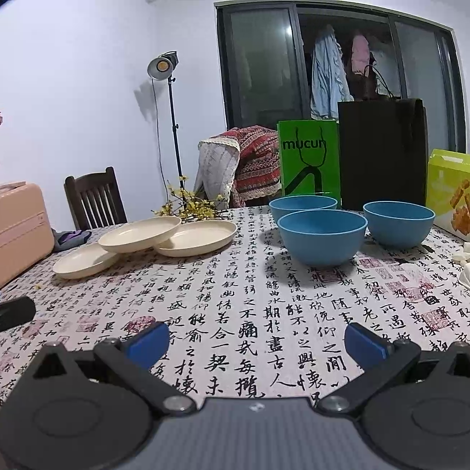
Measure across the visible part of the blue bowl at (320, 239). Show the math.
Physical size ≈ 13.1 cm
Edge pixels: (282, 239), (363, 237)
Size in the image = sqrt((363 - 282)^2 + (239 - 237)^2) = 81 px
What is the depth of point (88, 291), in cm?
44.2
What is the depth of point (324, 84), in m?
2.384
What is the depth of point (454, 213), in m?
0.519
